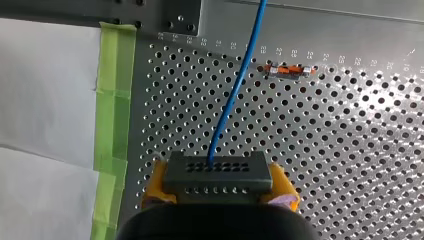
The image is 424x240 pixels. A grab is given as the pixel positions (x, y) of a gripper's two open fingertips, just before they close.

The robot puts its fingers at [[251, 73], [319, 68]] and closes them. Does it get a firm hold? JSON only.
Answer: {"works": true}

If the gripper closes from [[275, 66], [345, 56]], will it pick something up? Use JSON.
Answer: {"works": false, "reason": "finger_hits_object"}

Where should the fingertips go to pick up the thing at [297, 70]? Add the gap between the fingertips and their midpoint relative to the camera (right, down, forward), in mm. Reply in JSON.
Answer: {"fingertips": [[284, 87], [285, 54]], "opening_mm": 29, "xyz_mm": [63, -50, 265]}

